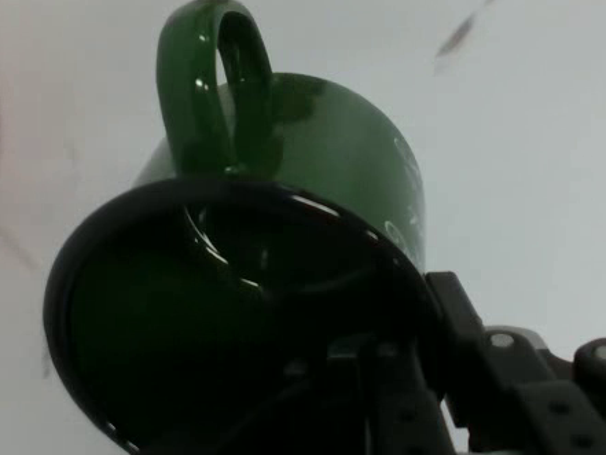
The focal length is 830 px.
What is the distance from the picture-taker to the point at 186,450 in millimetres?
125

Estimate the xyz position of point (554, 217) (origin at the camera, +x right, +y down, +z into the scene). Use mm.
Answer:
(105, -4, 351)

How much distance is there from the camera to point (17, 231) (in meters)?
0.389

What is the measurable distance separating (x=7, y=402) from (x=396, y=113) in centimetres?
21.6

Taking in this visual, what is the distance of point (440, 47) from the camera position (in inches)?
14.72

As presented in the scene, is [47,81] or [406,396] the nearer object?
[406,396]

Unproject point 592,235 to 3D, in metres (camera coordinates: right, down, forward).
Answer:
(0.119, 0.003, 0.347)

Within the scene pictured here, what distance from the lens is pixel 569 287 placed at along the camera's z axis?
344 mm

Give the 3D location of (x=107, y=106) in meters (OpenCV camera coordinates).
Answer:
(-0.093, -0.057, 0.393)

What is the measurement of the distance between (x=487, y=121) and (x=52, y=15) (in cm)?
21.5

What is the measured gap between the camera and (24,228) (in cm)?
38.9

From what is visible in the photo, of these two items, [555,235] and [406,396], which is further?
[555,235]

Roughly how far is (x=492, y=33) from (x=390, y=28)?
0.147 ft

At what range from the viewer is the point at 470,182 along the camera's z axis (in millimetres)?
359

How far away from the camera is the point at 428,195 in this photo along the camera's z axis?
0.361 m

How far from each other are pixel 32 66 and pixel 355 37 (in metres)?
0.158

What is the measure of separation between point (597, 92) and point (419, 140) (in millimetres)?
77

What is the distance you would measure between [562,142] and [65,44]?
0.775 ft

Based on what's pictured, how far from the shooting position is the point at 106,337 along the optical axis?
20.0 cm

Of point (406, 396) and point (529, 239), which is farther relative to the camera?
point (529, 239)

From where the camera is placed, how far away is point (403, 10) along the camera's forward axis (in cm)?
38.0
